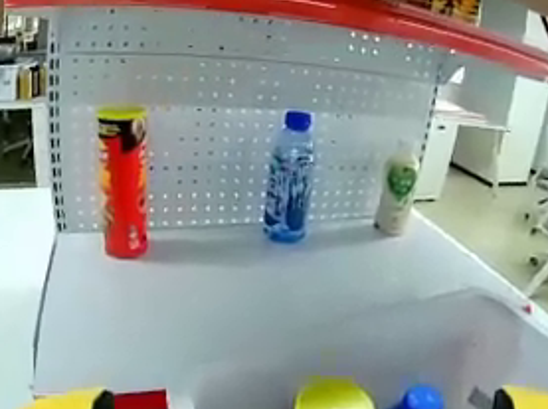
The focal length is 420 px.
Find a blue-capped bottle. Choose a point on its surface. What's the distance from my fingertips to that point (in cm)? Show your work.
Where the fingertips would meet: pixel (293, 356), depth ≈ 12.4 cm
Blue-capped bottle: pixel (291, 170), depth ≈ 63.3 cm
Forward = object depth - fingertip depth = 63.3 - 12.4 = 50.9 cm
Right of the fingertips ≈ -1.3 cm
Down from the fingertips ≈ -8.8 cm
Total distance = √(forward² + right² + down²) = √(50.9² + (-1.3)² + (-8.8)²) = 51.7 cm
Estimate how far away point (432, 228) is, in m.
0.822
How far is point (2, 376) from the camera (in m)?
0.470
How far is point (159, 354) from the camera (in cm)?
40.5
